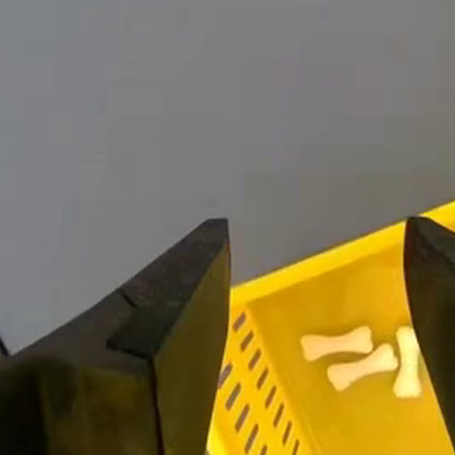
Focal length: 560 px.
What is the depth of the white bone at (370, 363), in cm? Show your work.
Actual span: about 2.4 cm
Endpoints: (331, 380), (393, 354)
Span in pixels = sqrt((393 - 331)^2 + (380 - 354)^2) = 67 px
Distance from the camera = focal length * actual span / span in pixels = 560 * 2.4 / 67 = 20.1 cm
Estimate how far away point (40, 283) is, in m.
0.219
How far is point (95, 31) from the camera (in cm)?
20.9
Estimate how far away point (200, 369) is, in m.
0.077
